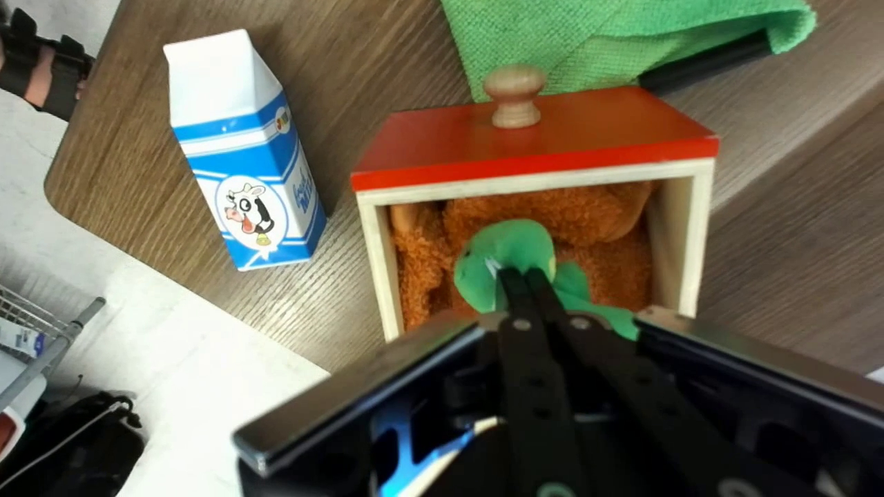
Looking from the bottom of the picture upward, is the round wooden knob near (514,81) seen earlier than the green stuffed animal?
No.
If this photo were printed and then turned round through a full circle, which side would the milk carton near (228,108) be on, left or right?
Left.
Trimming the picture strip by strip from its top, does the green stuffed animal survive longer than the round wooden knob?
Yes.
